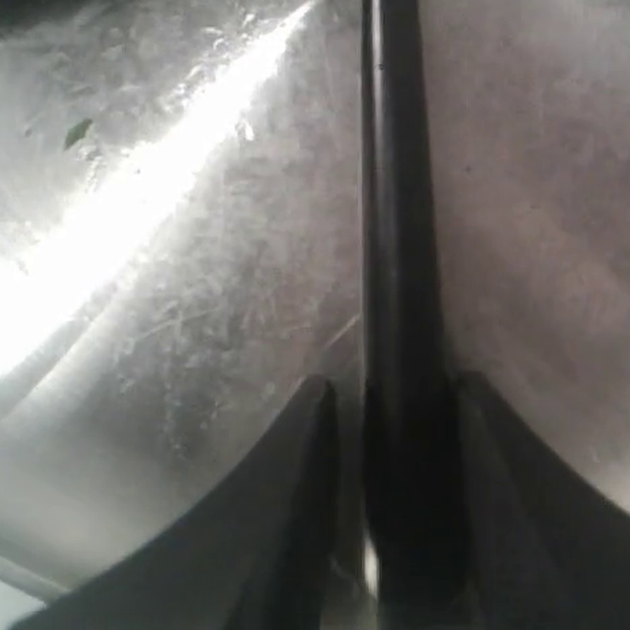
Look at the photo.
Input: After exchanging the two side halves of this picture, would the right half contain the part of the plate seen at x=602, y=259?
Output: No.
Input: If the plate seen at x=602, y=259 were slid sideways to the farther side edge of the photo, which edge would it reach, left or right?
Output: Left.
